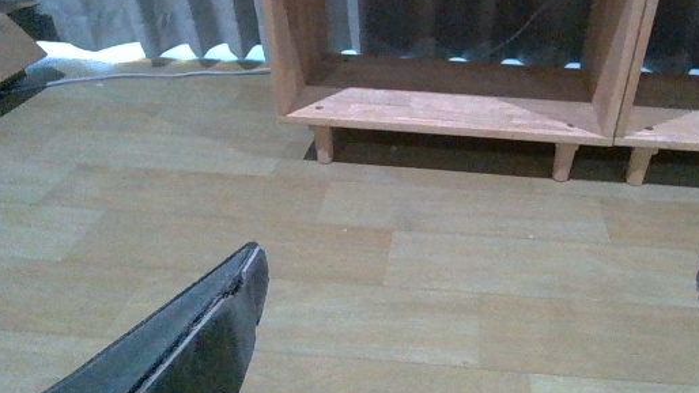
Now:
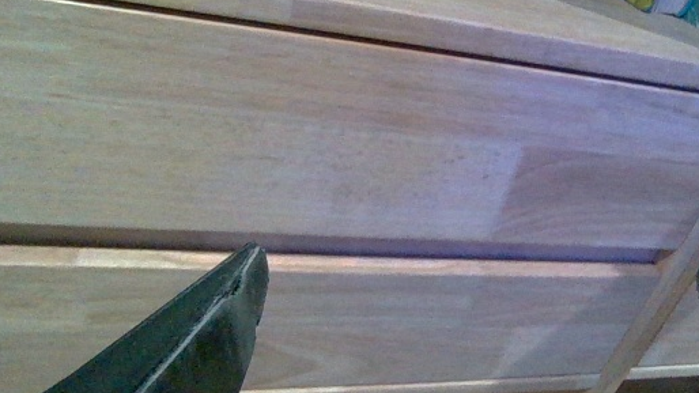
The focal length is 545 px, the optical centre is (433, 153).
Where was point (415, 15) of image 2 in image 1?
out of view
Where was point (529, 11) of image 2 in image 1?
out of view
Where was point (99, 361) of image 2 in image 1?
on the gripper
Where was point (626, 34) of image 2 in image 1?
out of view
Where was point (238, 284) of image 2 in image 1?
on the gripper
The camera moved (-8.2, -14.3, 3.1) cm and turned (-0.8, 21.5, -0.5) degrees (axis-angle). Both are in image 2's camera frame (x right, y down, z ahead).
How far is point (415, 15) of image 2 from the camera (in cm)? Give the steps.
In image 1: out of view, so can't triangulate
Estimated depth ≈ 27.8 cm
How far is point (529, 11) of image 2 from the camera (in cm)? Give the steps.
In image 1: out of view, so can't triangulate
Estimated depth ≈ 33.8 cm
